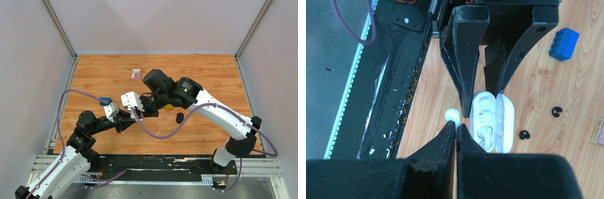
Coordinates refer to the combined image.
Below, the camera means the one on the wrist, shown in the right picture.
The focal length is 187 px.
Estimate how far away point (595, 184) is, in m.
0.49
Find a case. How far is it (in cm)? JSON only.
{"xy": [492, 122], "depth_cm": 18.7}
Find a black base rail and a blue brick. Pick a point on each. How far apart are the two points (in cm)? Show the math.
Black base rail: at (390, 65), depth ≈ 40.9 cm
Blue brick: at (564, 43), depth ≈ 42.8 cm
Offset in the image plane ≈ 39.7 cm
Depth offset = 42.8 - 40.9 = 1.9 cm
Total distance = sqrt(offset in the image plane^2 + depth offset^2) = sqrt(39.7^2 + 1.9^2) = 39.7 cm
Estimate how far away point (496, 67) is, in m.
0.18
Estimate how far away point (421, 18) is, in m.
0.41
